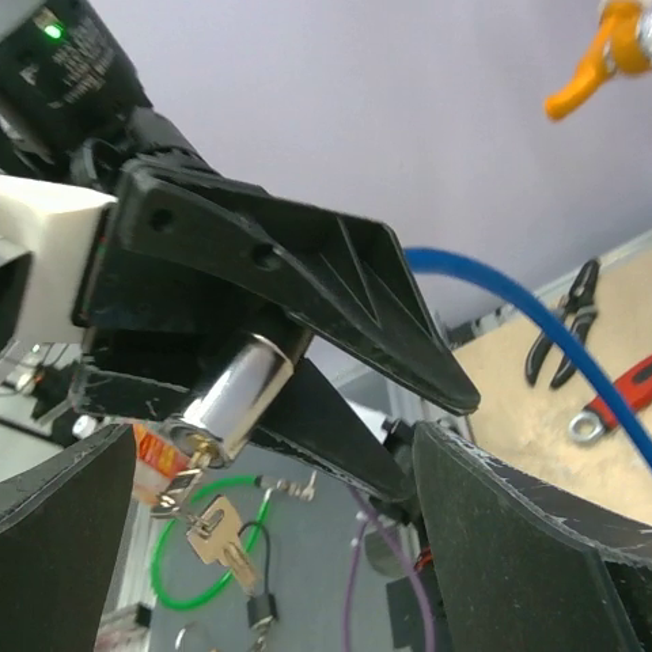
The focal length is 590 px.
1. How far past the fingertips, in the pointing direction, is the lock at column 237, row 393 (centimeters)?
3.1 cm
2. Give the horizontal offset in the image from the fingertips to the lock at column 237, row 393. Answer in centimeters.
Left 1.1 cm
